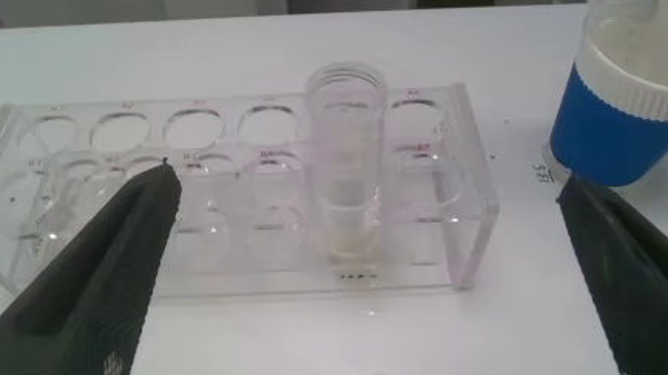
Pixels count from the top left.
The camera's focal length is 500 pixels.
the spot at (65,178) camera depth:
24 cm.
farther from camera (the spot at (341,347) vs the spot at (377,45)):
The spot at (377,45).
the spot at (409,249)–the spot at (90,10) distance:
116 cm.
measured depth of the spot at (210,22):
40 cm.
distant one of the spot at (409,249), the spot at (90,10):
The spot at (90,10).
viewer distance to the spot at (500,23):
40 cm.
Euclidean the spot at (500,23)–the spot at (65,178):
33 cm.
